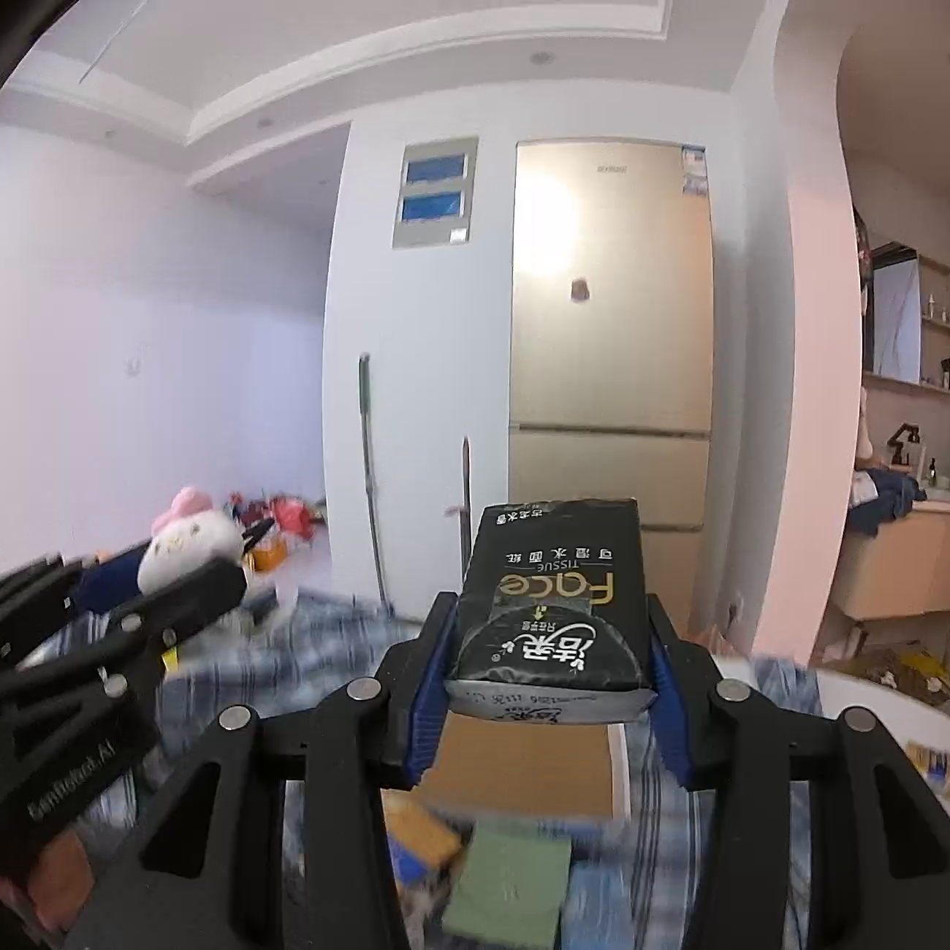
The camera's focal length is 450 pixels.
**Would you mind estimating how wide the black tissue pack is? Roughly is fine. Don't use digits.**
Four centimetres.

**The black tissue pack at pixel x=553, y=621 is how far from the blue plaid cloth at pixel x=330, y=641? Roughly is fine. Don't use digits.**
Fifty centimetres.

**At what distance from the camera does the blue plaid cloth at pixel x=330, y=641 appear? Roughly is fine. Don't use digits.**
Forty-nine centimetres.

